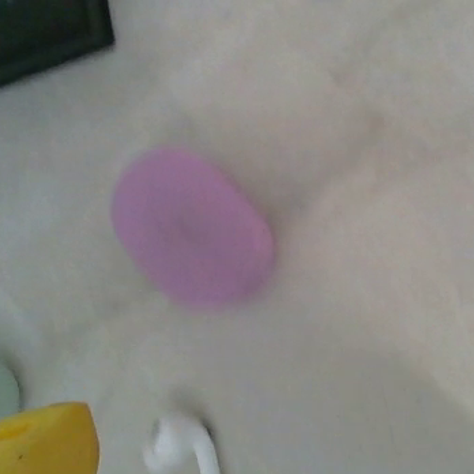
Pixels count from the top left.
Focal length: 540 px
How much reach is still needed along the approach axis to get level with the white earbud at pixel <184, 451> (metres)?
0.061 metres
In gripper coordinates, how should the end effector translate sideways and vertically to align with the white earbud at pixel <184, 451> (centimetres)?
4.7 centimetres left, 7.5 centimetres down
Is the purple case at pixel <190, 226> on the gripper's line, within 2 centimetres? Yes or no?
no
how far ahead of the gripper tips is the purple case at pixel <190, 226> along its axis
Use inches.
3.5 inches
